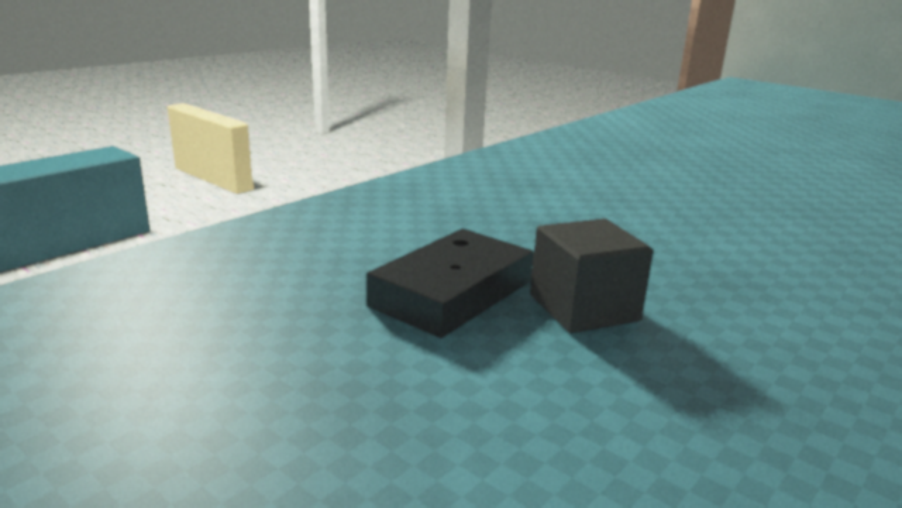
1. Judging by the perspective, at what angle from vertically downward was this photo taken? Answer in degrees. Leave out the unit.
66
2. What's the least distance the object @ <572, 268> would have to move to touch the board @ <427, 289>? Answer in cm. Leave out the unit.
0.8
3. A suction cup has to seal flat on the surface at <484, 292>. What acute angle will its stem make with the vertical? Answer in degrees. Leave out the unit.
90
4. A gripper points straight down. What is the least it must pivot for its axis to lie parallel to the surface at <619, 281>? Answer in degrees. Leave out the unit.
0
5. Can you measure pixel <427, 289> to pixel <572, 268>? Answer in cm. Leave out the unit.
6.2
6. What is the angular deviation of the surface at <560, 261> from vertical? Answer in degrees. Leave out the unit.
0
